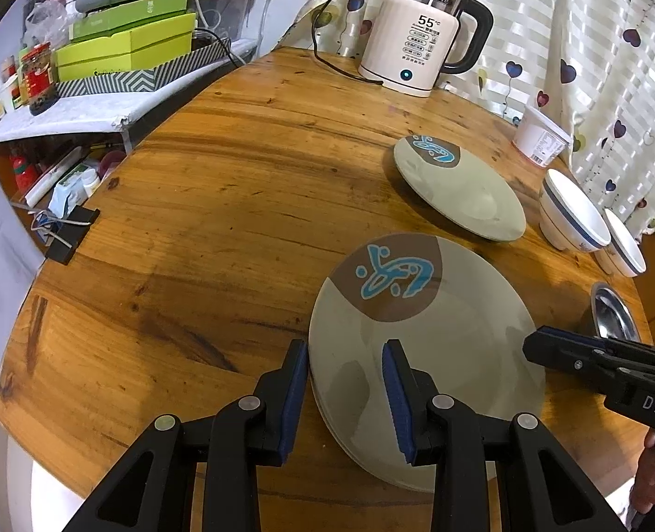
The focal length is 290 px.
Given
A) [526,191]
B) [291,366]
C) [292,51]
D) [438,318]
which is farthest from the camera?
[292,51]

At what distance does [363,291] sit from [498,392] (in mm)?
100

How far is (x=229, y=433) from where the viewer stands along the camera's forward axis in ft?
0.200

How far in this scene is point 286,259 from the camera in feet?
0.570

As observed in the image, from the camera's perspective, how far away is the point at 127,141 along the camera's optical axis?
299 mm

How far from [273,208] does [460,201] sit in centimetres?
16.7

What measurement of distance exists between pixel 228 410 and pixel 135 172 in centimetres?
22.1

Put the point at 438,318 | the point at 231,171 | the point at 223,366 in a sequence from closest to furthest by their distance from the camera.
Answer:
the point at 223,366 → the point at 438,318 → the point at 231,171

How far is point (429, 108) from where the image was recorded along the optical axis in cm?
40.5

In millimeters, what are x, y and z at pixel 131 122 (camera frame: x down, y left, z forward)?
(-183, 251, 266)

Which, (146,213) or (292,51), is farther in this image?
(292,51)

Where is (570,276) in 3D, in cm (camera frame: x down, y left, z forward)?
(0.9, -27.2, 23.6)

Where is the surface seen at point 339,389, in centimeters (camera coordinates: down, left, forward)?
(5.3, -0.5, 11.4)

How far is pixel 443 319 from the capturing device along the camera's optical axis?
156 millimetres

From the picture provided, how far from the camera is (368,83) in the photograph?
41.2 cm

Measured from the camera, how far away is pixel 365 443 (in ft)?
0.337

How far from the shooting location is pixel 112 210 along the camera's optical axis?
16.9cm

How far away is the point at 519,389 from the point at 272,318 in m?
0.151

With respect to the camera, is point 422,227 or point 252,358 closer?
point 252,358

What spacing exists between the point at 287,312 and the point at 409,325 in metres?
0.067

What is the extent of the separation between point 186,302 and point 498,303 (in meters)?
0.190

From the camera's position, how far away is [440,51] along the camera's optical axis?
14.17 inches

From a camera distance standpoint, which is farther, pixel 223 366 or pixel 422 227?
pixel 422 227
